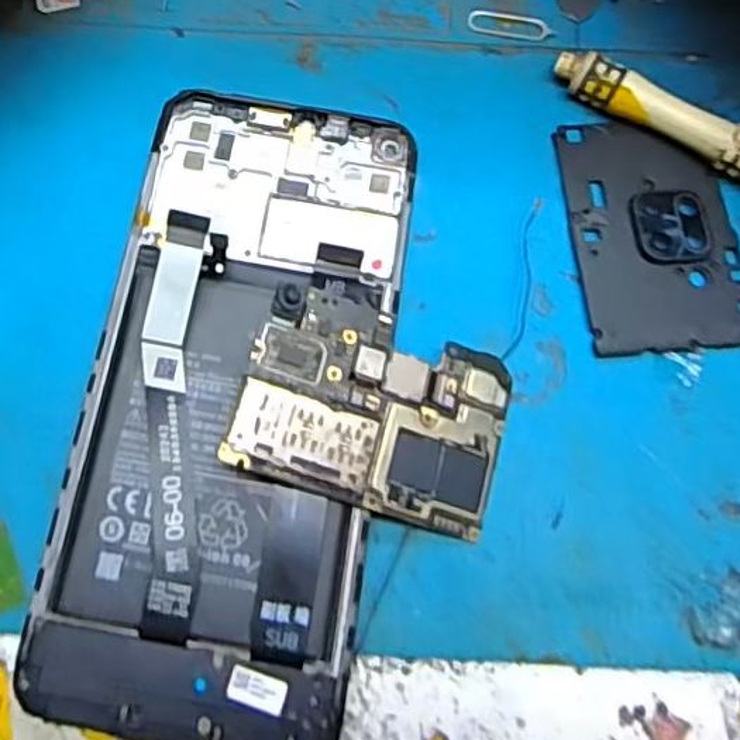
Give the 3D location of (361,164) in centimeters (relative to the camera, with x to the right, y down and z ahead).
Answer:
(-0.3, -5.8, 21.8)

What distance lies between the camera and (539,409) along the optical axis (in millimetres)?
215

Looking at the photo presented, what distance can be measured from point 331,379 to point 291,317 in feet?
0.058

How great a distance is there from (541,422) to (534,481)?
0.015 m

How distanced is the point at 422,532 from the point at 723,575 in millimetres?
73

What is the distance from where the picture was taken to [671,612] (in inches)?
8.16

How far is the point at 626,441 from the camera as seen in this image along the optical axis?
8.48 inches

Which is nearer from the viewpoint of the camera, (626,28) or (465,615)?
(465,615)

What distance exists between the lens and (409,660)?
0.202 metres

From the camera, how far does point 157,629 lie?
187 mm

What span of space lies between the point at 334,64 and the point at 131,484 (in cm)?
13.0

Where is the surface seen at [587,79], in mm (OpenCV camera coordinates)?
(62, -83, 223)

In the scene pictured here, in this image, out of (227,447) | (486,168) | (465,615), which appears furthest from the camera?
(486,168)

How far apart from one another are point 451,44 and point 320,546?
5.81 inches

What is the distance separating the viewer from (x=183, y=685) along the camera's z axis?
18.6cm

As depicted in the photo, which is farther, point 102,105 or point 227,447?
point 102,105

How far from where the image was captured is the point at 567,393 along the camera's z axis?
216mm

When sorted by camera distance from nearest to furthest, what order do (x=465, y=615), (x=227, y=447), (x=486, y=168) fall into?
1. (x=227, y=447)
2. (x=465, y=615)
3. (x=486, y=168)

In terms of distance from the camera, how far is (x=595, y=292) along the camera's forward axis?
21.9 centimetres

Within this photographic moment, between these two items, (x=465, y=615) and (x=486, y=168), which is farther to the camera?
(x=486, y=168)

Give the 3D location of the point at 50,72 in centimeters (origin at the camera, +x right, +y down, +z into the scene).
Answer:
(-9.5, -8.8, 22.0)

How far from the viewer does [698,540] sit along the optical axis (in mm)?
212

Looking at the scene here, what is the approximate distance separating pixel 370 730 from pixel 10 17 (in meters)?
0.215
